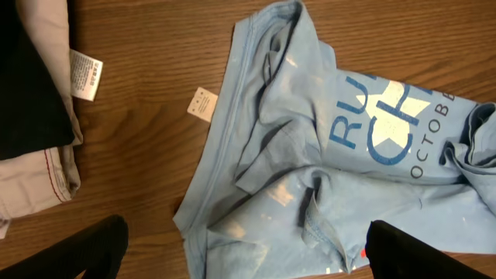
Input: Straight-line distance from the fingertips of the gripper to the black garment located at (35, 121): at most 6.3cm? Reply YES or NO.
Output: NO.
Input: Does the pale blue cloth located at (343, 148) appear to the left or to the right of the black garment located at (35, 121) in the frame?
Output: right
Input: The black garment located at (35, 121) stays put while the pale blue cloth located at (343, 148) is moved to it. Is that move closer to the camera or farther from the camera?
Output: closer
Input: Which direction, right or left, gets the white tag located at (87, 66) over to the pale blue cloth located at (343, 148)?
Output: right
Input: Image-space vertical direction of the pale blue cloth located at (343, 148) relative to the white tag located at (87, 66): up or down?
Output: down
